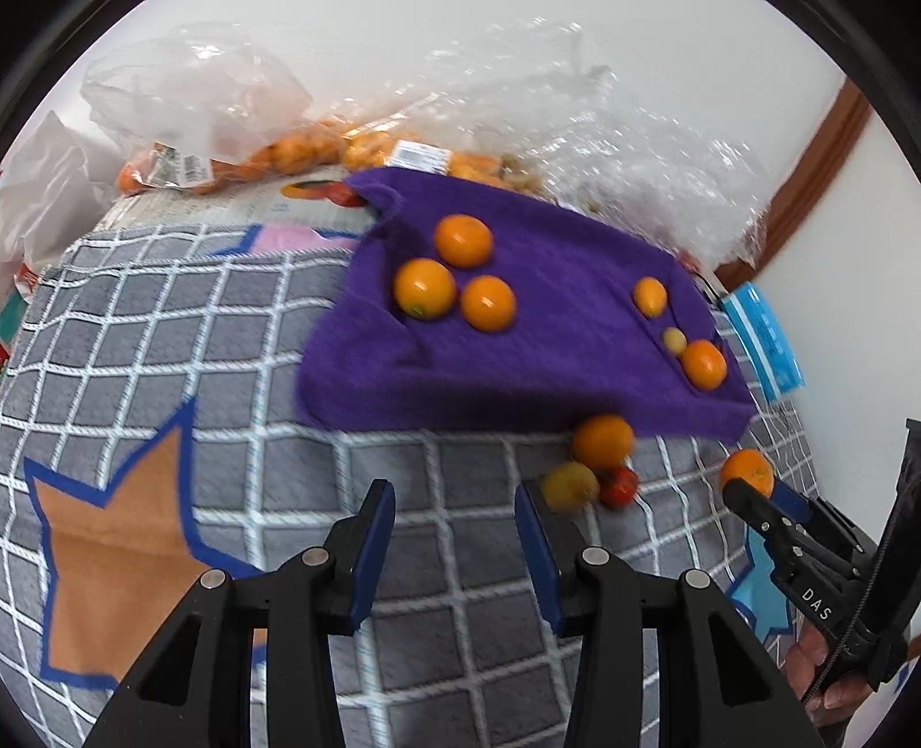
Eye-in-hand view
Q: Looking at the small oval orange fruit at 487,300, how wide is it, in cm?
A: 3.4 cm
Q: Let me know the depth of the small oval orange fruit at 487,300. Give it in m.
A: 0.195 m
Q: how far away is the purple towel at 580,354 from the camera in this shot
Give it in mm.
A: 233 mm
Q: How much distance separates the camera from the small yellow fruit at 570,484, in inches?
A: 6.3 in
